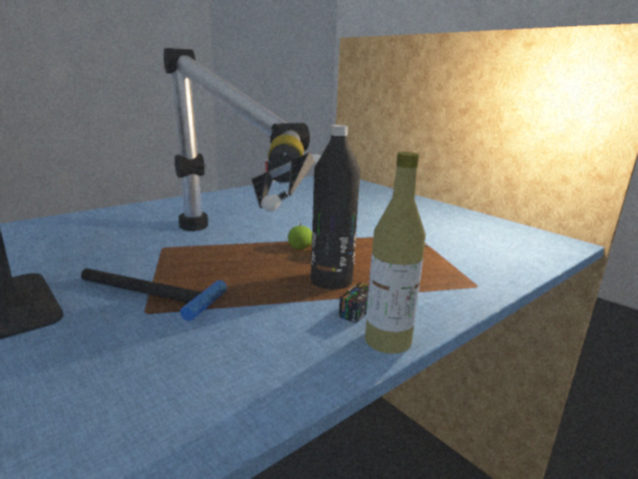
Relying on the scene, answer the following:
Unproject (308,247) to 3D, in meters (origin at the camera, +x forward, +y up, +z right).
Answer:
(1.067, -0.021, -0.026)

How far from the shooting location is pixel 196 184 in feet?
3.688

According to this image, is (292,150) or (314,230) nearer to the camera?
(292,150)

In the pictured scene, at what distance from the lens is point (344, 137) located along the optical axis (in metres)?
0.791

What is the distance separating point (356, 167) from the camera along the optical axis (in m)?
0.802

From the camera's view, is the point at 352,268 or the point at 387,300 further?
the point at 352,268

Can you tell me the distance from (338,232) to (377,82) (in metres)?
0.982

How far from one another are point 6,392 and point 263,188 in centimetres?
44.7

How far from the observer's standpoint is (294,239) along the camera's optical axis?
40.37 inches

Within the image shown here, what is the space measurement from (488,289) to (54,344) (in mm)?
784

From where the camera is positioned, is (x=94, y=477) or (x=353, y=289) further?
(x=353, y=289)

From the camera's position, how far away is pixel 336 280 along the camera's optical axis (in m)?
0.860

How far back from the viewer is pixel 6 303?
73.6cm

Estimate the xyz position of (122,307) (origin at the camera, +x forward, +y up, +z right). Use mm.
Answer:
(774, -121, -349)

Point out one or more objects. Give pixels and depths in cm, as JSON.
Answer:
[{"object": "box", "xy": [354, 303], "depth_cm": 74.1}, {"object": "hammer", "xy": [160, 290], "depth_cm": 79.7}, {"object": "bottle", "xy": [396, 264], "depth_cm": 62.2}]

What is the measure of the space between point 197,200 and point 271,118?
14.09 inches

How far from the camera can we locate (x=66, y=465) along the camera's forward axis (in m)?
0.467

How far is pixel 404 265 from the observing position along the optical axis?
0.622 m
